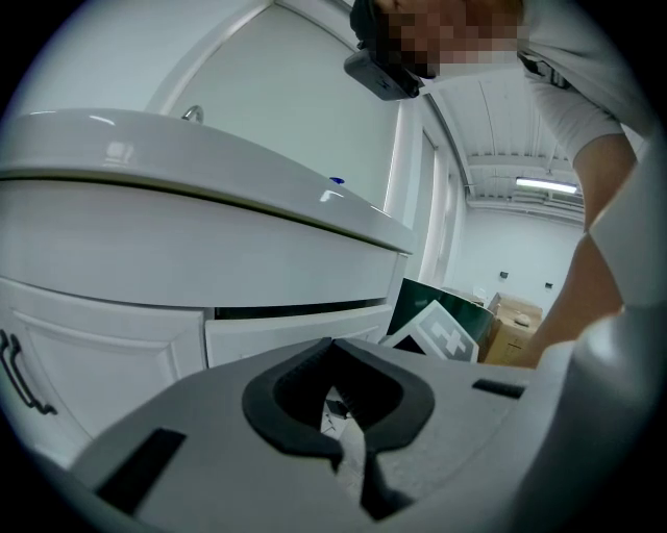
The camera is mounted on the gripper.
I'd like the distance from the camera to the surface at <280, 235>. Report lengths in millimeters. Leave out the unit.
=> 142
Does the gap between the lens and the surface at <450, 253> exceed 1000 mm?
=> yes
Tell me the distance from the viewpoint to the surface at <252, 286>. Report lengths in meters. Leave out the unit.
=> 0.135
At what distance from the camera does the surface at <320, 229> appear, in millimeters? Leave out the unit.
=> 169
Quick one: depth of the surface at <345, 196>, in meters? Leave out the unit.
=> 0.167
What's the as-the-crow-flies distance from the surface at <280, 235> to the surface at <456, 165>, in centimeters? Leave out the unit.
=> 368.6
